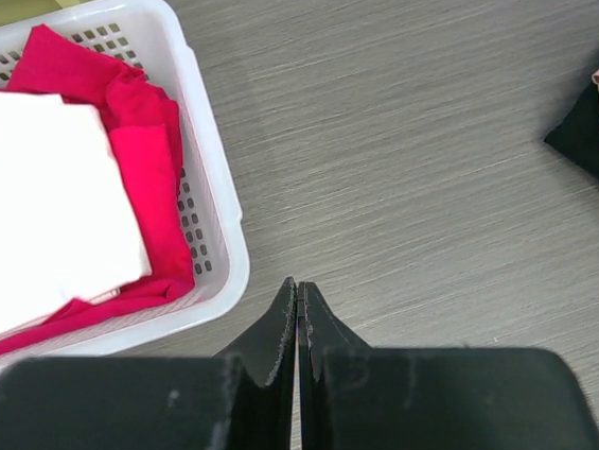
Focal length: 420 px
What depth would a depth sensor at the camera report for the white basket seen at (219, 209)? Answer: From the lens, the white basket seen at (219, 209) is about 29.7 centimeters away.
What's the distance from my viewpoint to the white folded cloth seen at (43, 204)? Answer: The camera is separated from the white folded cloth seen at (43, 204) by 34.1 centimeters.
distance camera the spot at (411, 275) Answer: The distance from the camera to the spot at (411, 275) is 38.6 centimeters.
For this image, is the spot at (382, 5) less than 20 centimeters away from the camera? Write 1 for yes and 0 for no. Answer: 0
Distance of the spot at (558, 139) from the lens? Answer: Along the camera's viewing axis, the spot at (558, 139) is 38.5 centimeters out.
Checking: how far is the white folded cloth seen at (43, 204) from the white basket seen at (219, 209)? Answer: Measured point to point, the white folded cloth seen at (43, 204) and the white basket seen at (219, 209) are 15.8 centimeters apart.
